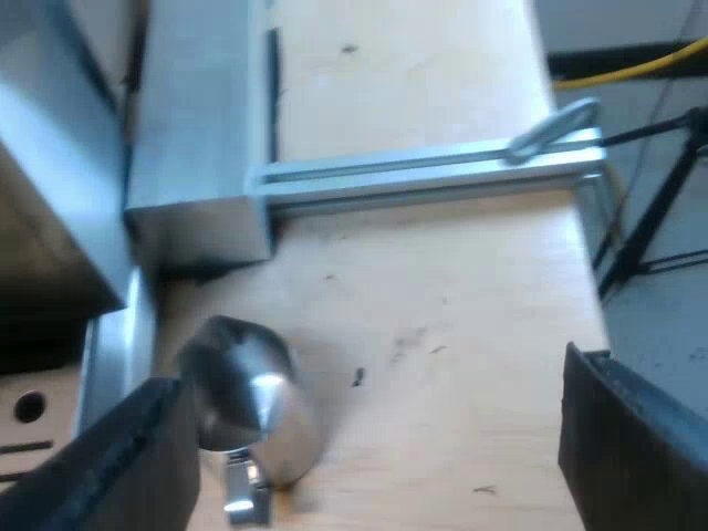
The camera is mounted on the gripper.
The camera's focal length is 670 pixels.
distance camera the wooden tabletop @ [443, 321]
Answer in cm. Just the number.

46.0

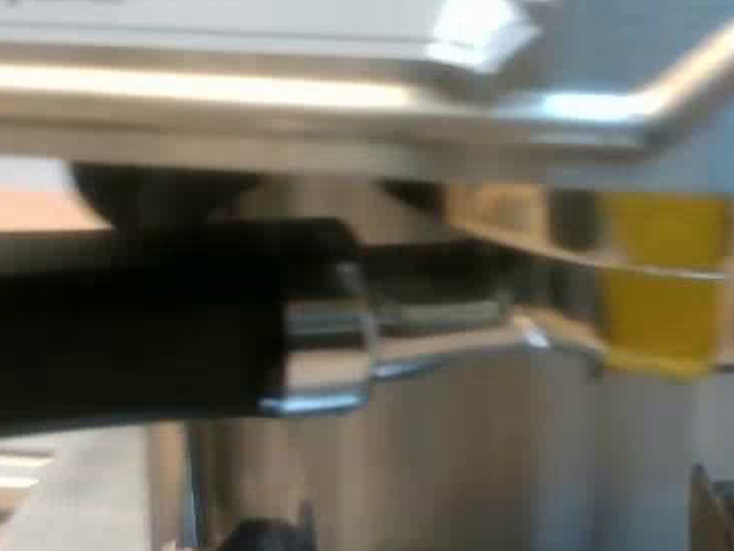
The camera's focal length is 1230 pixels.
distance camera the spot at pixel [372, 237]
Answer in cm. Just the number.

24.4

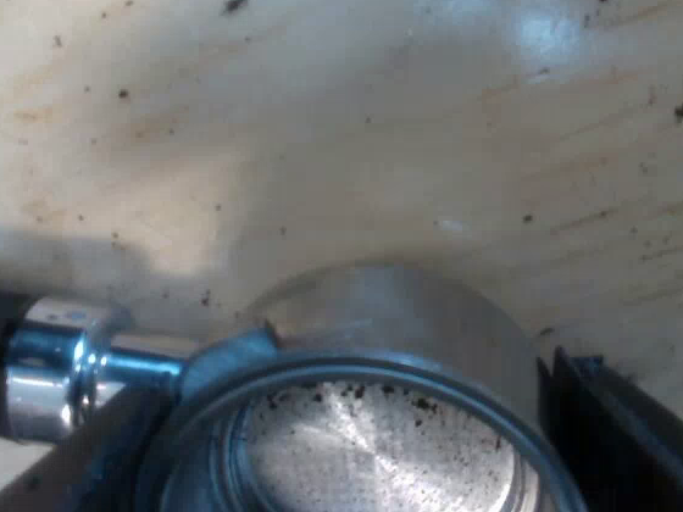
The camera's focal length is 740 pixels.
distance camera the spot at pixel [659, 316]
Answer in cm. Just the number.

11.6

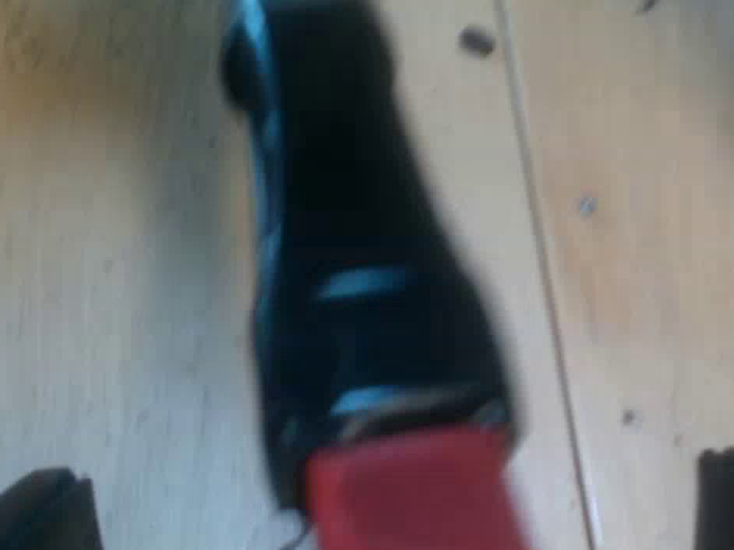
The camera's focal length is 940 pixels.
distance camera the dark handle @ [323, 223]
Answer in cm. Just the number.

17.9

